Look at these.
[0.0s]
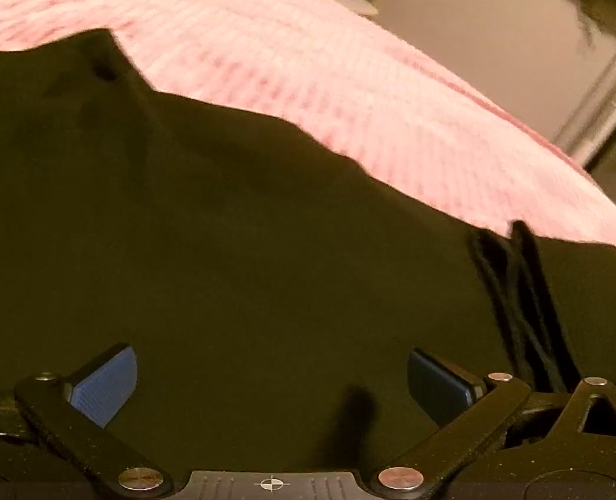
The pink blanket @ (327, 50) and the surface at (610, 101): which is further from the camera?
surface at (610, 101)
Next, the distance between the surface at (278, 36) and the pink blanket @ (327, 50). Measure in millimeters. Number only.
56
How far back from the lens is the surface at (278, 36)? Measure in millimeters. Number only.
419
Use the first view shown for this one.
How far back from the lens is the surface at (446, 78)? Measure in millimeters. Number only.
551
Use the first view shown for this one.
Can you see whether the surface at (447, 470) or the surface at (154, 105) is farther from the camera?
surface at (154, 105)
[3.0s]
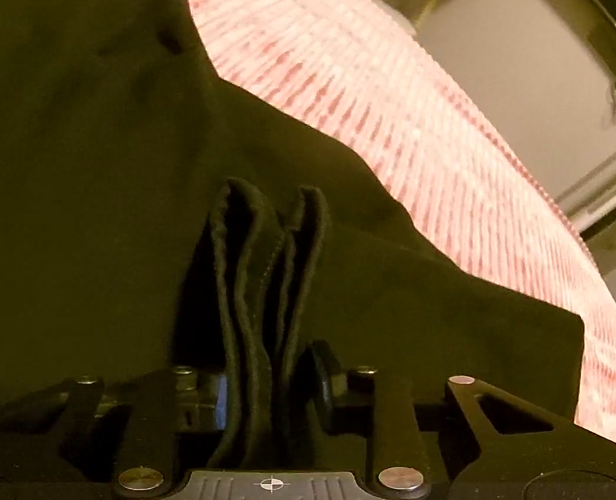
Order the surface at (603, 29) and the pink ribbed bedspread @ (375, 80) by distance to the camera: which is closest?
pink ribbed bedspread @ (375, 80)
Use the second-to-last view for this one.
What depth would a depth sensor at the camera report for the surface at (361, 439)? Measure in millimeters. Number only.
173
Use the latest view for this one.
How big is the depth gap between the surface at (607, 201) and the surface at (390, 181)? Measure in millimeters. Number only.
1143
